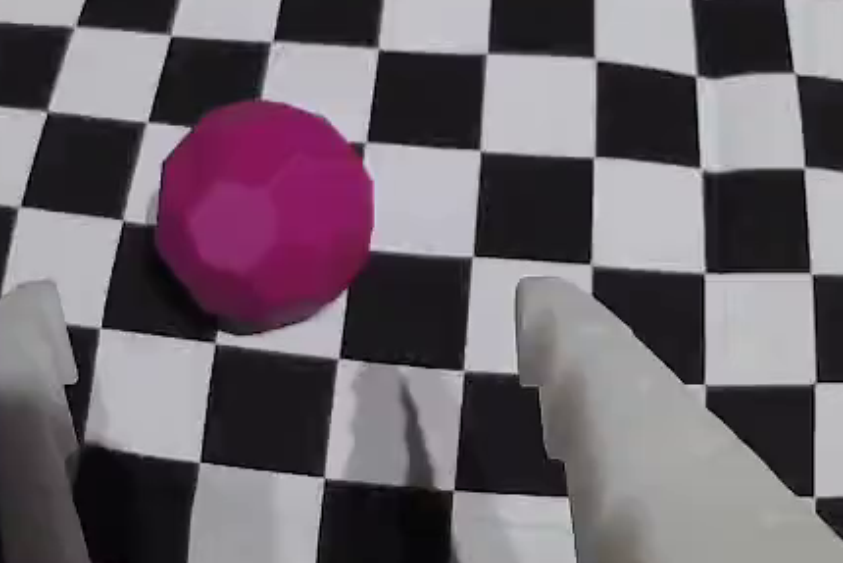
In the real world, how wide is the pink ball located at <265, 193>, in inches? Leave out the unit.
1.2

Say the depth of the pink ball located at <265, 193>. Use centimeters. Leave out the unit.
14.9

